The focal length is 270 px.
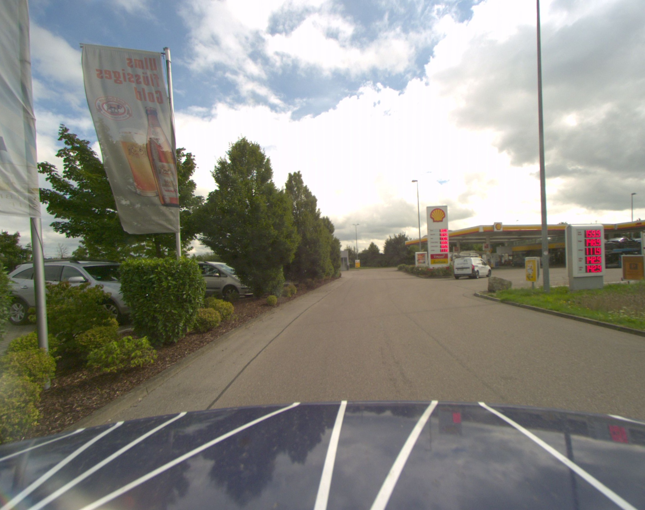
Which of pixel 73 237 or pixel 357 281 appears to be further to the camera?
pixel 357 281

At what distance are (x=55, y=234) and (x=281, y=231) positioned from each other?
7.76 meters

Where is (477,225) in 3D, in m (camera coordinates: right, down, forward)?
(20.08, -3.72, 33.00)

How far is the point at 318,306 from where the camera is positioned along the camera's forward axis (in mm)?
10540

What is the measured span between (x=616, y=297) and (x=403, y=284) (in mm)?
11801

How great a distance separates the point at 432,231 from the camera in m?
26.5

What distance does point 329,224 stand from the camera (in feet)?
84.9

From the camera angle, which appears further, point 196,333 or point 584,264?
point 584,264

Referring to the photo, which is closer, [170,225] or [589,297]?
[170,225]

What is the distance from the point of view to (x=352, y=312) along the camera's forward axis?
29.3 ft

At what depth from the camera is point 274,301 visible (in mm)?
9445

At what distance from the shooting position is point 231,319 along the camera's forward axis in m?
7.73

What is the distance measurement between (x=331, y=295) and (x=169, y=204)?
30.0ft

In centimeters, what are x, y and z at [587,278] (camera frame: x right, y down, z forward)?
(1001, 88, 923)

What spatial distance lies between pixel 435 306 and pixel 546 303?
3324 mm

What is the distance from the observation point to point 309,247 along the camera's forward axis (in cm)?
1494

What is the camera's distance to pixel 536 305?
7.75 meters

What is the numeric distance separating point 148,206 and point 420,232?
108ft

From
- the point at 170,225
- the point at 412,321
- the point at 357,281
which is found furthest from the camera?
the point at 357,281

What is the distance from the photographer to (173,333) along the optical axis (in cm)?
467

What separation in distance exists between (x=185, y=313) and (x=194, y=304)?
20 cm

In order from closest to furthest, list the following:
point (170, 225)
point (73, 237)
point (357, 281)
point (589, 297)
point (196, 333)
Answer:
1. point (196, 333)
2. point (170, 225)
3. point (589, 297)
4. point (73, 237)
5. point (357, 281)

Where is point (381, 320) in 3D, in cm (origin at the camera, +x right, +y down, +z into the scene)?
(167, 185, 735)
